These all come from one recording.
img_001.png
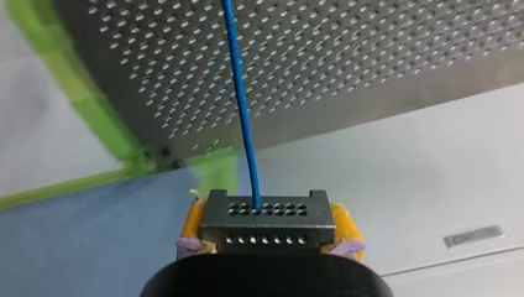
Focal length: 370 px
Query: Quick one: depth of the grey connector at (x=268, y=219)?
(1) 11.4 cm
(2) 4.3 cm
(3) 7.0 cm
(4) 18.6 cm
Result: (1) 11.4 cm
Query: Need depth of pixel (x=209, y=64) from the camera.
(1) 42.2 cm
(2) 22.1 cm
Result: (1) 42.2 cm
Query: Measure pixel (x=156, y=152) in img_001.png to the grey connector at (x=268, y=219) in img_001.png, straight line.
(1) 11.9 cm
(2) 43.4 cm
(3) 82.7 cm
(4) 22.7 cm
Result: (2) 43.4 cm
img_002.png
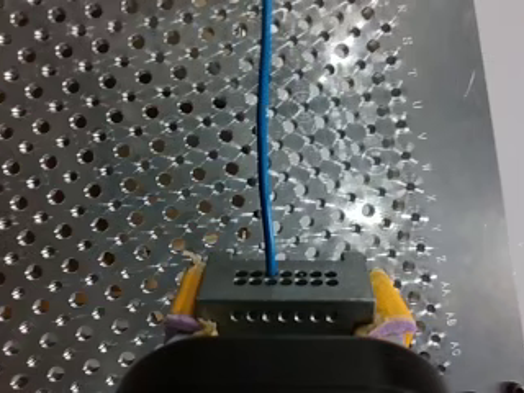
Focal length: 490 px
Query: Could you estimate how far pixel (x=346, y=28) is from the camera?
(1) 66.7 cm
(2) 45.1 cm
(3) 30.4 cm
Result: (3) 30.4 cm
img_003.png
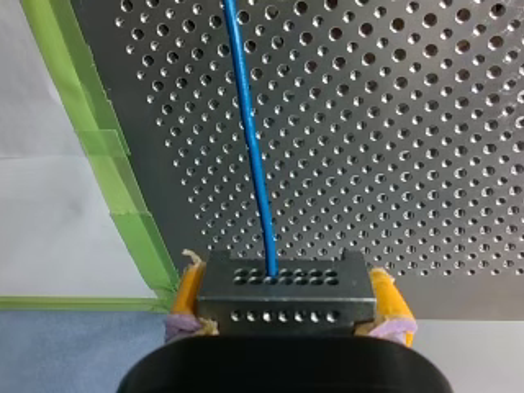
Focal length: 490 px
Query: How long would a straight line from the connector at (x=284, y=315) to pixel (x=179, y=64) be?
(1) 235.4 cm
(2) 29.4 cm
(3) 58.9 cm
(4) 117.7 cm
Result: (2) 29.4 cm
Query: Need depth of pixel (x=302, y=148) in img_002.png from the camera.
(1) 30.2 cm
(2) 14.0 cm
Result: (1) 30.2 cm
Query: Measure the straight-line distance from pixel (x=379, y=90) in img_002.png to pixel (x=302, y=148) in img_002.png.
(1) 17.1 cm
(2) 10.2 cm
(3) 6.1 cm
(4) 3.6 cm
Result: (3) 6.1 cm
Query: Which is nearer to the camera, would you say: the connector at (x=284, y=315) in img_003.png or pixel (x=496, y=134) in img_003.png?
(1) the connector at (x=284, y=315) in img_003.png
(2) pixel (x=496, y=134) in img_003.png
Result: (1) the connector at (x=284, y=315) in img_003.png
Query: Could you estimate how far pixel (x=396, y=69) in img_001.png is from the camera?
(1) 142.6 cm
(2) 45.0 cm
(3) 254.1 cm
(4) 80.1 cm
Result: (2) 45.0 cm
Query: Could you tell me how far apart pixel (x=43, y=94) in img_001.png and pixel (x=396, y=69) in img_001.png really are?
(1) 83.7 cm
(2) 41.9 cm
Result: (2) 41.9 cm
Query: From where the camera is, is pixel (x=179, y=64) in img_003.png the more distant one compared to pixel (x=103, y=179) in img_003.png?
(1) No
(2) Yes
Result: (1) No
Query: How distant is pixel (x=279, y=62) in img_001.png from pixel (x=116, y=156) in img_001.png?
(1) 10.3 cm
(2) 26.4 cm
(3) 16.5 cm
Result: (2) 26.4 cm
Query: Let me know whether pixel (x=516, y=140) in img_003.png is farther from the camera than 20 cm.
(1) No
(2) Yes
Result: (2) Yes
